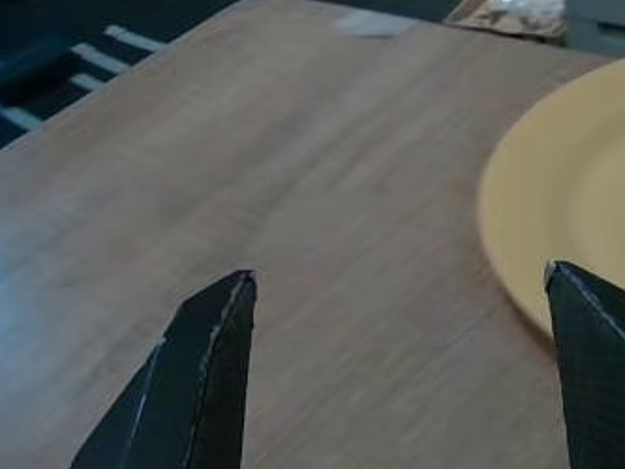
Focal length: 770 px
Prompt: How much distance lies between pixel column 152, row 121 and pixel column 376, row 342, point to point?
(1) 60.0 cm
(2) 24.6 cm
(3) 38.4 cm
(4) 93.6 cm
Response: (2) 24.6 cm

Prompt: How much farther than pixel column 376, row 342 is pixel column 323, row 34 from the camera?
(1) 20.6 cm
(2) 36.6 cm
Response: (1) 20.6 cm

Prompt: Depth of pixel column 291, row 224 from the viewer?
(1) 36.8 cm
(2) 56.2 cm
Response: (1) 36.8 cm

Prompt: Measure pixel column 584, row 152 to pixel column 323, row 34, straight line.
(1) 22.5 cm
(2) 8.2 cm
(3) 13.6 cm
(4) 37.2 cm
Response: (1) 22.5 cm

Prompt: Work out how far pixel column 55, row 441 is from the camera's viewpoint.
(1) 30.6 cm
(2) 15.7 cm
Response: (1) 30.6 cm

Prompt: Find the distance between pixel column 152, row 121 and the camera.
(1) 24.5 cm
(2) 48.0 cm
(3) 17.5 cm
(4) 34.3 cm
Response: (2) 48.0 cm

